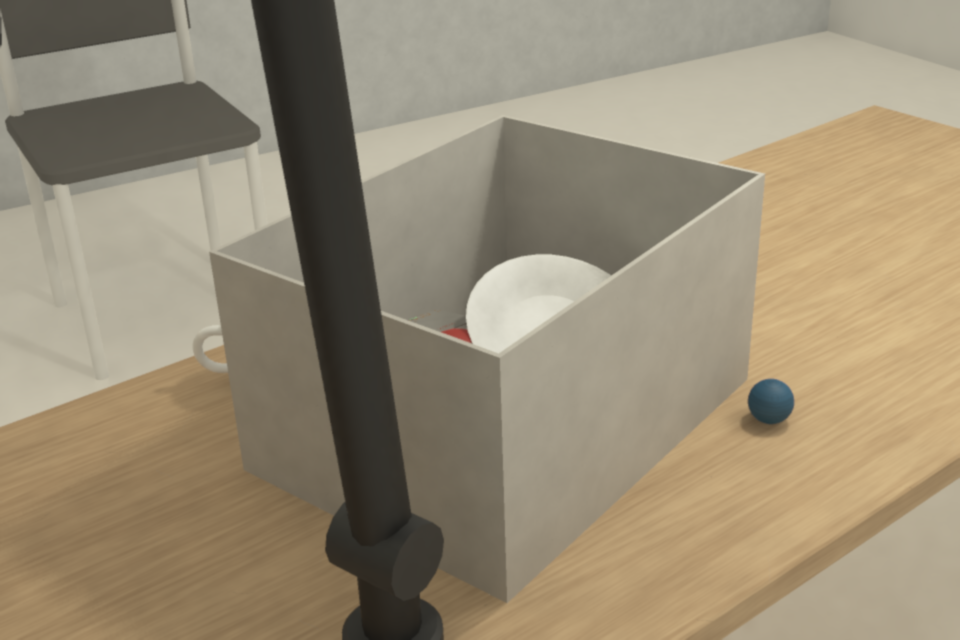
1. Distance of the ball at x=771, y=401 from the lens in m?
1.09 metres.
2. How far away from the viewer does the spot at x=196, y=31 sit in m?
3.33 metres.
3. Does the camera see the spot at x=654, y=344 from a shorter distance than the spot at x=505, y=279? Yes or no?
Yes.
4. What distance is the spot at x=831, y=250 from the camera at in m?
1.44 metres.
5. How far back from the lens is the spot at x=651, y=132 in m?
3.63 metres.
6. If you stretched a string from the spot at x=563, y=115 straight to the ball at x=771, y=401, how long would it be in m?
2.79 metres.
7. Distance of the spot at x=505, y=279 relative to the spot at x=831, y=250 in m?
0.48 metres.
